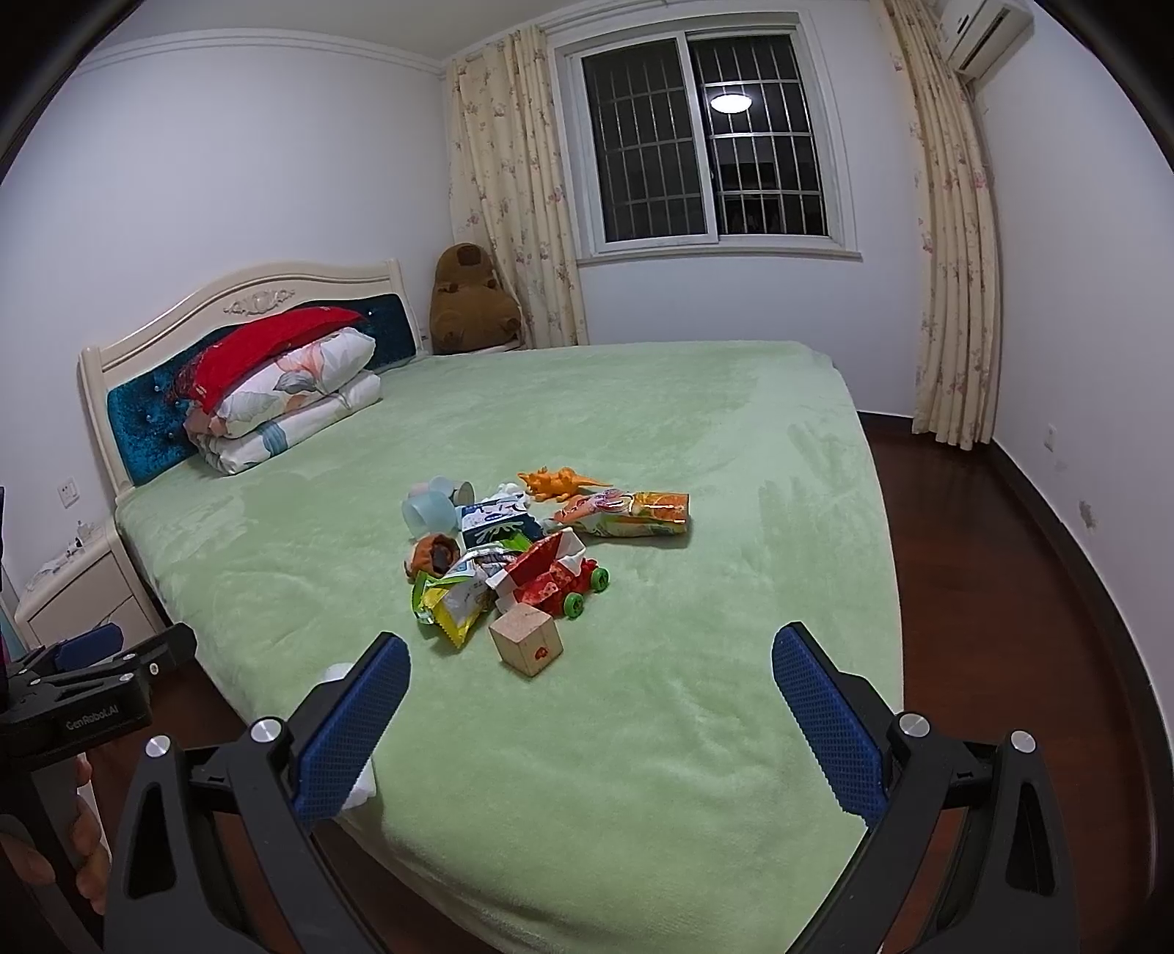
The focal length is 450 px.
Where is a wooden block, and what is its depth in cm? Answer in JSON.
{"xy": [523, 634], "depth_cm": 29.7}
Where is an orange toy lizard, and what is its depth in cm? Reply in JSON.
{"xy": [544, 485], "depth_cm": 58.1}
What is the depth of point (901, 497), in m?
1.434
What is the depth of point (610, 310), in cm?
237.1
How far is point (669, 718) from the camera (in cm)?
25.9
